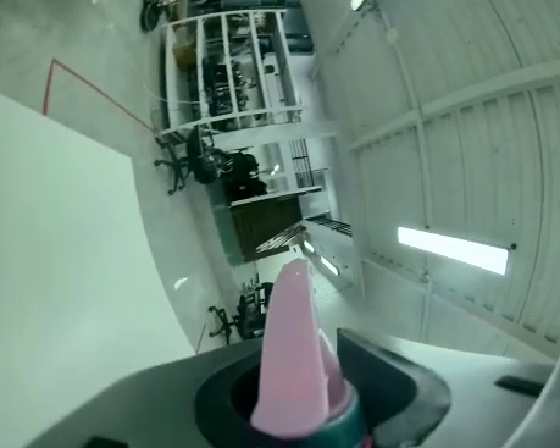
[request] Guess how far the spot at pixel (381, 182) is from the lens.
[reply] I'd say 100.4 in.
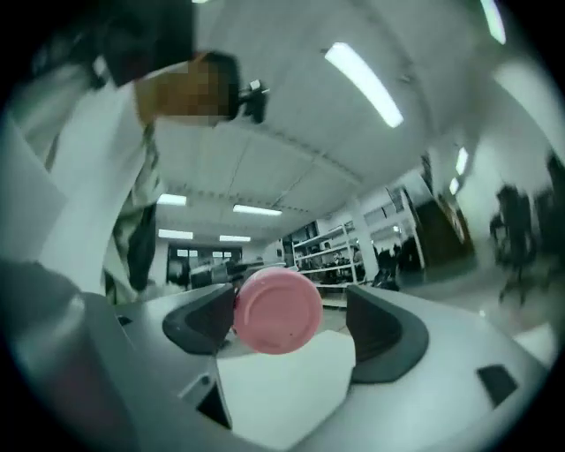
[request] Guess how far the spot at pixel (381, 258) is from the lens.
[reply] I'd say 83.0 in.
